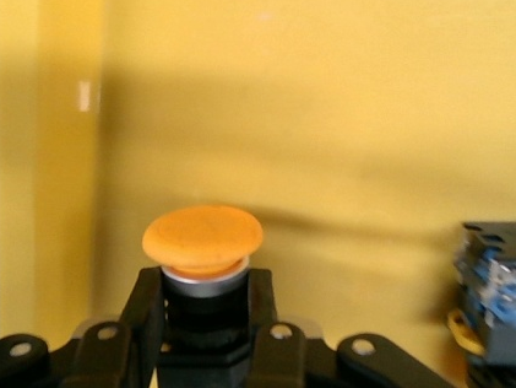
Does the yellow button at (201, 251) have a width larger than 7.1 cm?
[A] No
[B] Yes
[A] No
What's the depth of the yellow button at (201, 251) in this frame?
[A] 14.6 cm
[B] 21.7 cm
[A] 14.6 cm
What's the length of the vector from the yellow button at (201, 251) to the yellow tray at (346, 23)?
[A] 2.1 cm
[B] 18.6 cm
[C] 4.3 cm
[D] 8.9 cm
[D] 8.9 cm
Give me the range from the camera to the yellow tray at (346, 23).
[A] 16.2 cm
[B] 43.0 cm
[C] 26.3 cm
[A] 16.2 cm
